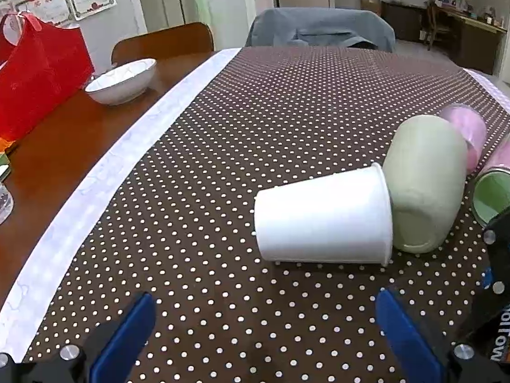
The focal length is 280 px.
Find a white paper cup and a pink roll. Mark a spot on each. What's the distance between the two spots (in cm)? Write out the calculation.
White paper cup: at (335, 218), depth ≈ 16.7 cm
Pink roll: at (460, 114), depth ≈ 24.7 cm
Difference in the image plane ≈ 21.0 cm
Depth difference = 24.7 - 16.7 = 8.0 cm
Total distance = √(difference in the image plane² + depth difference²) = √(21.0² + 8.0²) = 22.5 cm
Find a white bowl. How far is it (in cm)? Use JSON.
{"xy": [123, 83], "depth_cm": 45.8}
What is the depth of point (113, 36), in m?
1.008
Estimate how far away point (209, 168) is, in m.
0.304
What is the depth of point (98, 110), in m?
0.503
